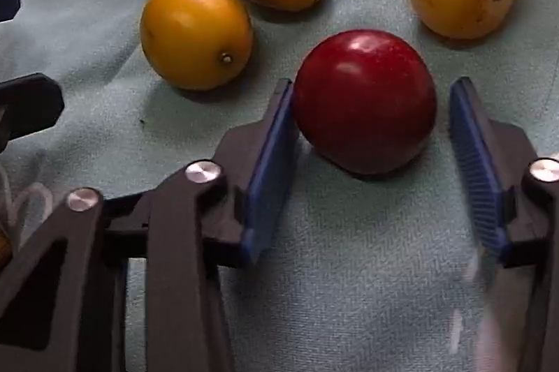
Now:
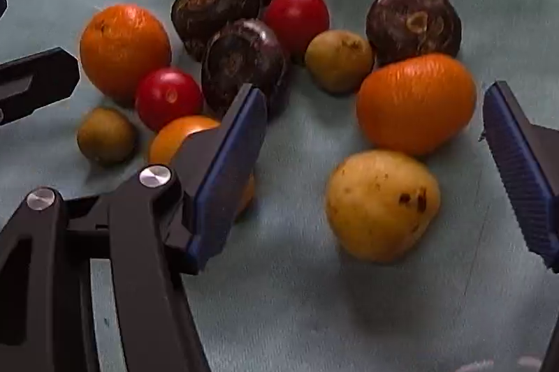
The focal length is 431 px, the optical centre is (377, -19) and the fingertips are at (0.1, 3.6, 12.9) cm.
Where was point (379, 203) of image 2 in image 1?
out of view
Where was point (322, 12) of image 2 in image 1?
out of view
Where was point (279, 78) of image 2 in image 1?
out of view
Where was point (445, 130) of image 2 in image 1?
out of view
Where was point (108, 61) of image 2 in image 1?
out of view
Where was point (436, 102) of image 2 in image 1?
out of view
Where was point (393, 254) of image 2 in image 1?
[477, 23]
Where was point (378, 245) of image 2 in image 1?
out of view
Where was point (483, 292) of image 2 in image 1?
out of view
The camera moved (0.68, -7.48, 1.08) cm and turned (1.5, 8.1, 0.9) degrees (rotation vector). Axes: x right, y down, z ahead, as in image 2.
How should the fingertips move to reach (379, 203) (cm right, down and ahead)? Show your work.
Match in image 1: out of view, so can't triangulate
Depth by eye ~ 11.9 cm
Right of the camera ~ 0.1 cm
Down from the camera ~ 6.8 cm
Offset = (right, down, depth) - fingertips = (0.1, 6.8, 11.9) - (0.1, 3.6, 12.9) = (0.0, 3.2, -1.0) cm
Between the fingers? no
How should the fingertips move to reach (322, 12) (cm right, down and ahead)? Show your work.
Match in image 1: out of view, so can't triangulate
Depth by eye ~ 19.2 cm
Right of the camera = (x - centre x) * depth / focal length = (322 - 377) * 19.2 / 431 = -2.5 cm
Down from the camera = (y - centre y) * depth / focal length = (12 - (-19)) * 19.2 / 431 = 1.4 cm
Offset = (right, down, depth) - fingertips = (-2.5, 1.4, 19.2) - (0.1, 3.6, 12.9) = (-2.6, -2.2, 6.3) cm
Between the fingers? no
